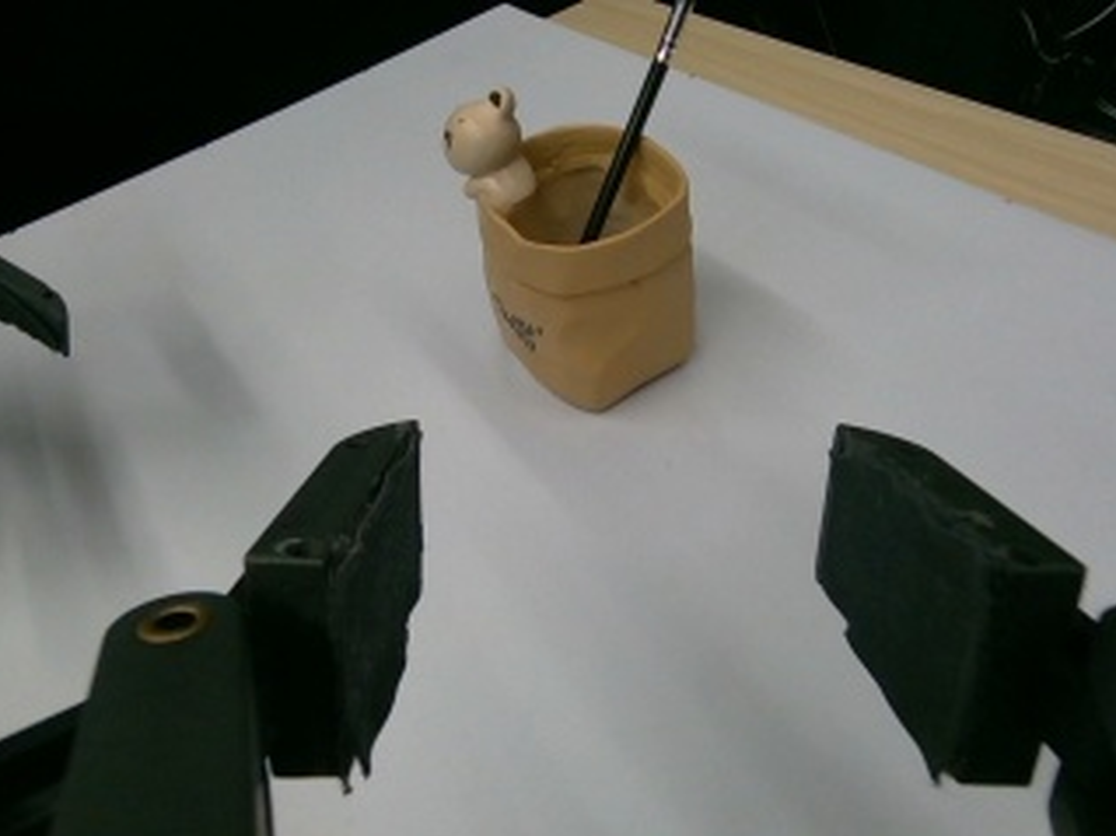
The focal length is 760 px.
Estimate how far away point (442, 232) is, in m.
0.385
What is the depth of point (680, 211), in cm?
24.1
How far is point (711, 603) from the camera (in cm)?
22.8
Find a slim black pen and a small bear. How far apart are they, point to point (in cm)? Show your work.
Slim black pen: at (655, 71), depth ≈ 25.6 cm
Small bear: at (484, 134), depth ≈ 24.7 cm
Difference across the image ≈ 6.2 cm
Depth difference = 25.6 − 24.7 = 0.9 cm
Straight-line distance = √(difference across the image² + depth difference²) = √(6.2² + 0.9²) = 6.3 cm
